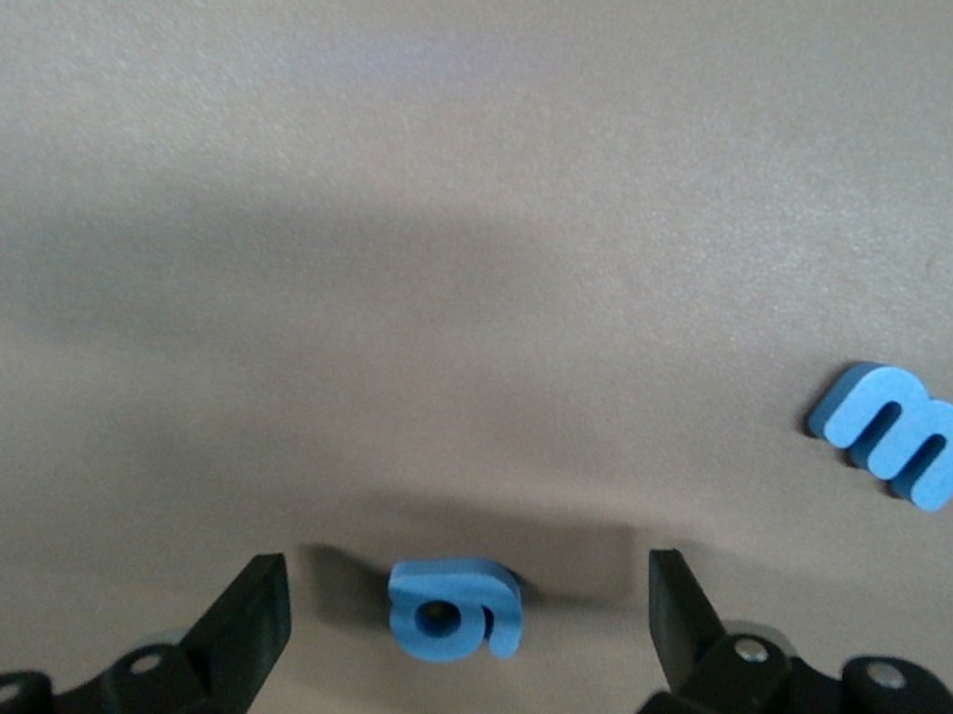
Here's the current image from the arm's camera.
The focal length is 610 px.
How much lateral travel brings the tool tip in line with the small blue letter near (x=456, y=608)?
left 0.3 cm
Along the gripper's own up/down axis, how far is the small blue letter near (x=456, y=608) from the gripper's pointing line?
down 0.8 cm
